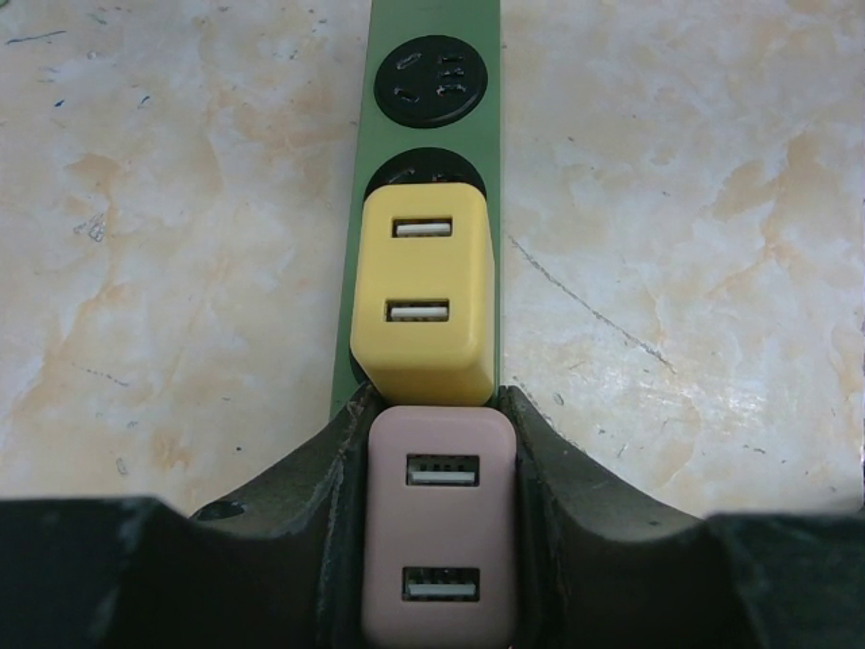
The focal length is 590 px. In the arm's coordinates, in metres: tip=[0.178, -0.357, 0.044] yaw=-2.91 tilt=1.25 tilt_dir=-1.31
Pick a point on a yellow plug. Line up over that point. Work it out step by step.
Yellow plug: at (425, 276)
Going straight down, the gripper lands at: (440, 400)
Offset right in the image ≈ 0.000 m
Offset up in the image ≈ 0.012 m
Image right, in the arm's axes = (cos(yaw), sin(yaw)) = (cos(-2.91), sin(-2.91)) = (-0.973, -0.230)
Image up, in the arm's axes = (-sin(yaw), cos(yaw)) = (0.230, -0.973)
Move = offset right · image right + offset up · image up = 0.000 · (-0.973, -0.230) + 0.012 · (0.230, -0.973) = (0.003, -0.012) m
Target = tip + move = (0.178, -0.357) + (0.003, -0.012) = (0.181, -0.369) m
Distance to move = √(0.003² + (-0.012)²) = 0.012 m
Lined up already (within 0.02 m)? 0.012 < 0.02, so yes
